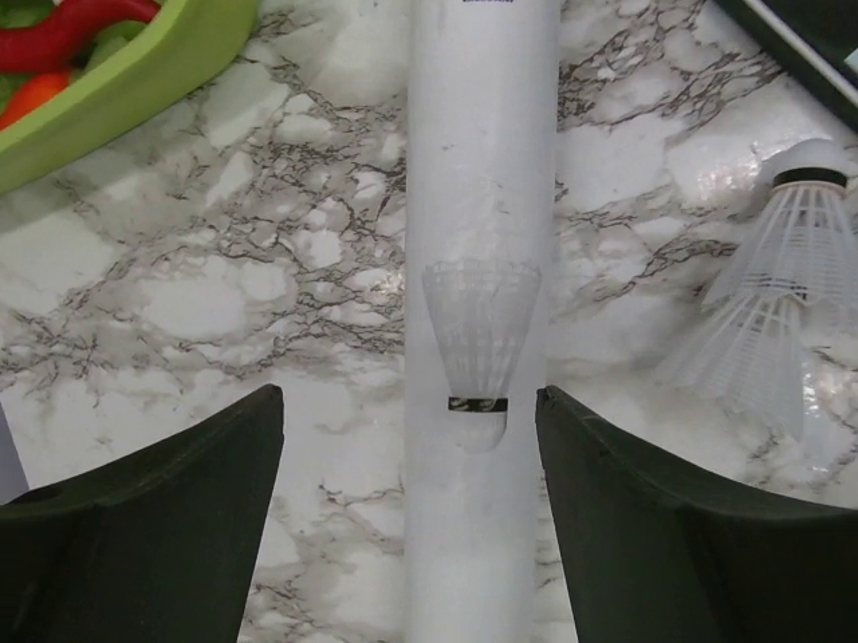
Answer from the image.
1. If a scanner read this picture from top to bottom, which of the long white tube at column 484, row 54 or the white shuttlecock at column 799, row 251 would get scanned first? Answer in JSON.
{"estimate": "the long white tube"}
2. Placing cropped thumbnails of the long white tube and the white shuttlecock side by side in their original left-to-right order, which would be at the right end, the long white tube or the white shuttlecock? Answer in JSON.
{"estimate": "the white shuttlecock"}
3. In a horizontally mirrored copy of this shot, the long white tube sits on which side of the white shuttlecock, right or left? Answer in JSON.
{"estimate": "right"}
